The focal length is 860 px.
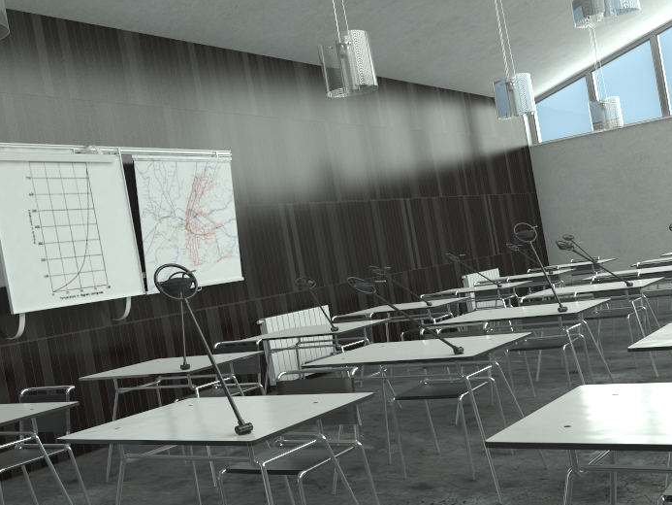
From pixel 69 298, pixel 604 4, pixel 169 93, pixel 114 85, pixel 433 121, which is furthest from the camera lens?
pixel 433 121

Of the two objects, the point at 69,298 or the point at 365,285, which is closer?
the point at 365,285

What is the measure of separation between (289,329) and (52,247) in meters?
1.89

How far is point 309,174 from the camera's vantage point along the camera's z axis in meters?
8.98

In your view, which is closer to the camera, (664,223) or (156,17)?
(156,17)

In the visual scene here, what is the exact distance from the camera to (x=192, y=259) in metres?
7.17

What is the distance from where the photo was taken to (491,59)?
1167cm

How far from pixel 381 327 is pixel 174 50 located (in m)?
3.89

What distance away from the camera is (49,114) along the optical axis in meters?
6.28

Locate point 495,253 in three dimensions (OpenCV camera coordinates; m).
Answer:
(2.28, 0.02, 12.58)

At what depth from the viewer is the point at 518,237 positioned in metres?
5.20

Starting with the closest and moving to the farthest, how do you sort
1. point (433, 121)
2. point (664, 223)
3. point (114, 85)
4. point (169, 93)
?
1. point (114, 85)
2. point (169, 93)
3. point (433, 121)
4. point (664, 223)

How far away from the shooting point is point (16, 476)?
558cm

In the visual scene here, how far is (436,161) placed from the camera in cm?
1148

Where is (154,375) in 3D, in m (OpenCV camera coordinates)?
(-1.00, 0.68, 4.69)

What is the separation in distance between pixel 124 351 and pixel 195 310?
0.88 m

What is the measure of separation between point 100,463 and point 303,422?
3.50m

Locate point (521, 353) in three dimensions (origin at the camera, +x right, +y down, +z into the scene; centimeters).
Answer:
(177, 96, 835)

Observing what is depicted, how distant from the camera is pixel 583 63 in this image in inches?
538

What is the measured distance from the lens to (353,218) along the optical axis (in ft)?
31.3

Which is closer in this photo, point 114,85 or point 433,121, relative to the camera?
point 114,85

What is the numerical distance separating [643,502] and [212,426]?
1.84 m

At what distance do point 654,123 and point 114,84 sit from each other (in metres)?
9.18
